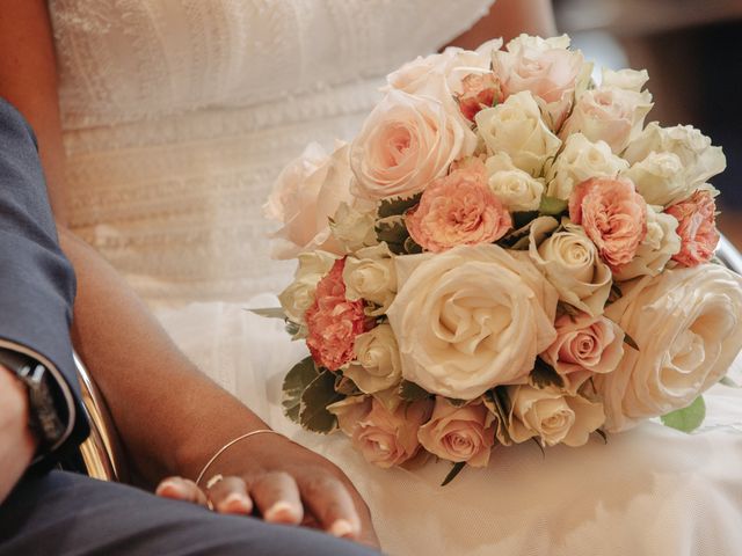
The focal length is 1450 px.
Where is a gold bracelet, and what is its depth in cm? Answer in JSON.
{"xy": [228, 446], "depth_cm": 79.3}
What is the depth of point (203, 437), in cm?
81.5
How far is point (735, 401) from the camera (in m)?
0.857
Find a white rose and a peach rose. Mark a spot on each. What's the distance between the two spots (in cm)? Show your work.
White rose: at (471, 319), depth: about 74.0 cm
Peach rose: at (406, 146), depth: about 78.6 cm
Offset across the image: about 9.8 cm
Depth offset = 78.6 - 74.0 = 4.6 cm
Total distance = sqrt(offset across the image^2 + depth offset^2) = sqrt(9.8^2 + 4.6^2) = 10.8 cm
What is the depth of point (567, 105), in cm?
79.5
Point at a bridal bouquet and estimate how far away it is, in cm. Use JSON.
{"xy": [506, 261], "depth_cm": 73.2}
